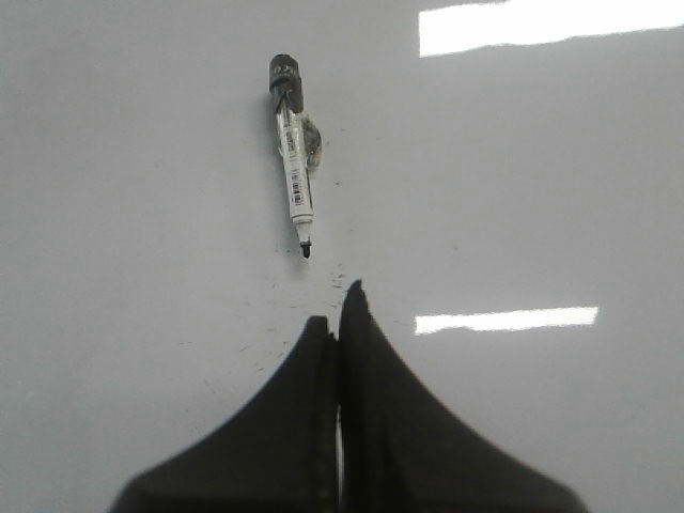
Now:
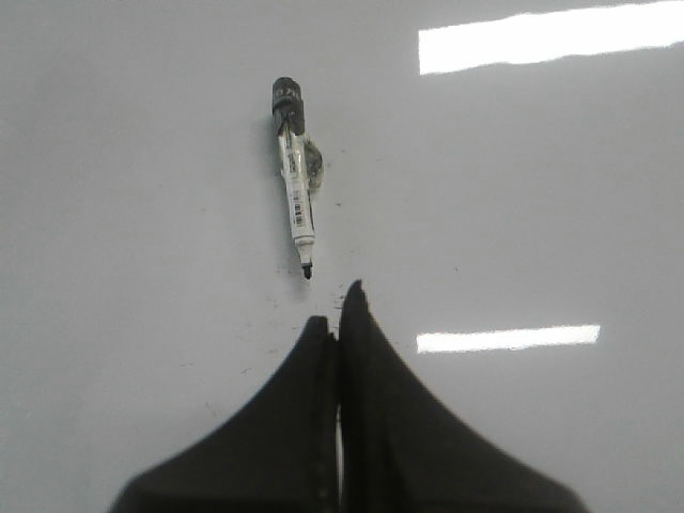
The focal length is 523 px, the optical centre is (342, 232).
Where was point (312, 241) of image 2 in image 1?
[311, 219]
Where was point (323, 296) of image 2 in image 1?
[322, 275]
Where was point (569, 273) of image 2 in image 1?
[568, 255]
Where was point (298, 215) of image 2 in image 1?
[297, 194]
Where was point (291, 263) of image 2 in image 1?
[289, 242]
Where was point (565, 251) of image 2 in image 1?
[565, 233]
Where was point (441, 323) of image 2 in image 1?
[440, 303]
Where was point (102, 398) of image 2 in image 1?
[97, 375]
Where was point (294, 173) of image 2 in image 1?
[292, 152]
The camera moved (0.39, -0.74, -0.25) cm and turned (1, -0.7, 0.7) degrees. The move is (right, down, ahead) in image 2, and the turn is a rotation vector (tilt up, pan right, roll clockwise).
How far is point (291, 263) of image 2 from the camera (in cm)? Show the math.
Same point in image 1: (289, 242)
Lens distortion: small
Corrected for the turn = (289, 242) rotated by (-1, 0.7, -0.7) degrees = (296, 252)
Parallax in y = 252 − 263 = -11 px
Pixels from centre = 252 − 232 = 20 px
Depth = (focal length × move down − pixels from centre × move ahead) / parallax = (523 × (-0.74) − 20 × (-0.25)) / (-11) = (-387.02 − (-5)) / (-11) = -382.02 / (-11) = 34.7 cm
